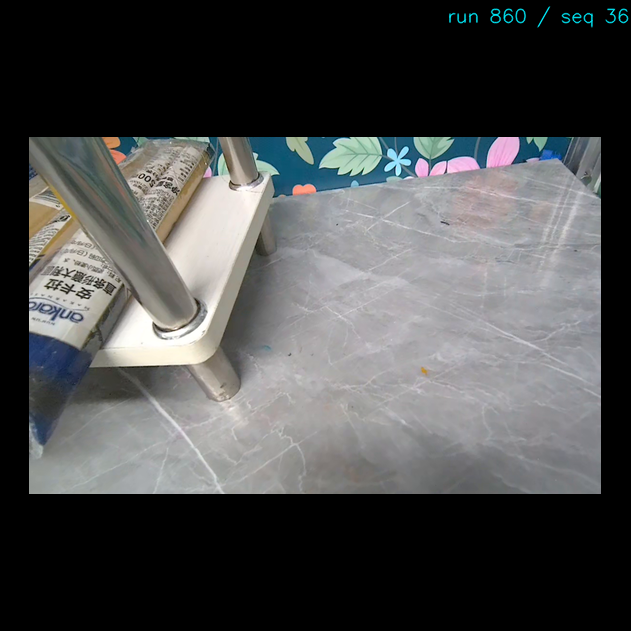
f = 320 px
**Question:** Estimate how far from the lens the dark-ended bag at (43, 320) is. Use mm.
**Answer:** 163 mm.

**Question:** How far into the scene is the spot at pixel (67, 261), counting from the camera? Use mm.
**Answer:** 189 mm.

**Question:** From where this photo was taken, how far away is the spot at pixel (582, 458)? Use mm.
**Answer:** 160 mm.

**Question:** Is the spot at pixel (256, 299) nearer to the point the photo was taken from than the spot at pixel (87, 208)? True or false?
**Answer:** False.

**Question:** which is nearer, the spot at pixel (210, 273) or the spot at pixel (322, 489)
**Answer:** The spot at pixel (322, 489).

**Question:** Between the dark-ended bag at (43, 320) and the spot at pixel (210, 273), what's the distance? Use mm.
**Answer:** 87 mm.

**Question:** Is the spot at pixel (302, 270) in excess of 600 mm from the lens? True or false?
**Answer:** False.

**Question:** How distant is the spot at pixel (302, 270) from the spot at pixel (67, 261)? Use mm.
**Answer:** 175 mm.

